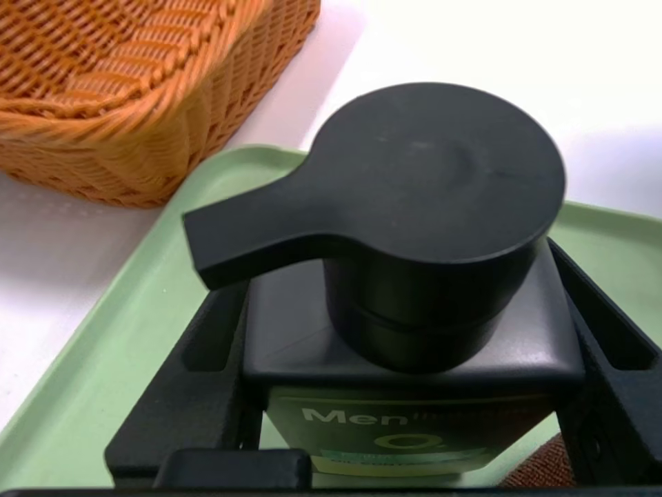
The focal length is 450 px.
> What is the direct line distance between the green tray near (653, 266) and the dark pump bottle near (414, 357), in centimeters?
approx 19 centimetres
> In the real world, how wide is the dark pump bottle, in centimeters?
Looks like 6 centimetres.
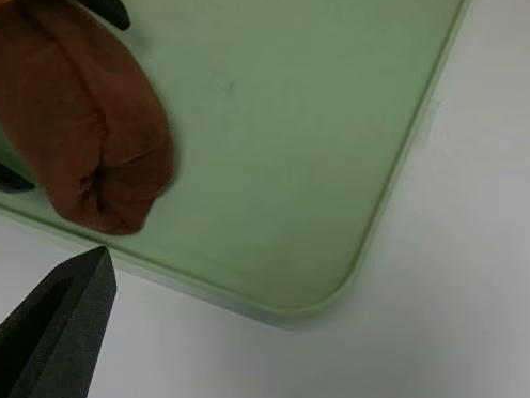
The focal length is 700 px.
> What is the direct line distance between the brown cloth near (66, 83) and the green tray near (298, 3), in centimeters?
approx 15 centimetres
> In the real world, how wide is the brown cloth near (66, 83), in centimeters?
Looks like 7 centimetres.
